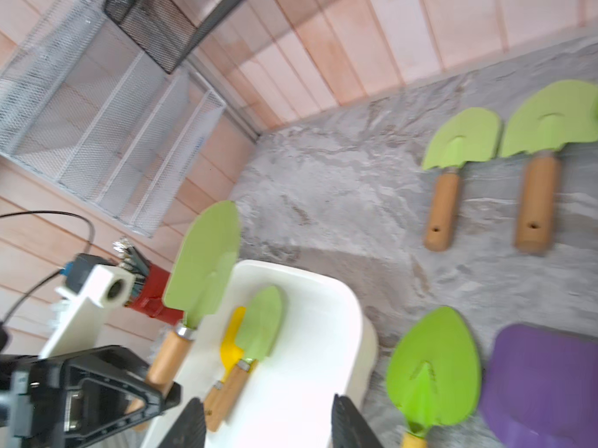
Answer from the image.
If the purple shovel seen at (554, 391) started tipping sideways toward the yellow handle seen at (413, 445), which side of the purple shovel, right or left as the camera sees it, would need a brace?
left
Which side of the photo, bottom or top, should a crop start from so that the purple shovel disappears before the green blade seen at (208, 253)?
bottom
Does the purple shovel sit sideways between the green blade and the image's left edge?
no
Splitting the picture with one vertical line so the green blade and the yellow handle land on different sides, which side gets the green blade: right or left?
left
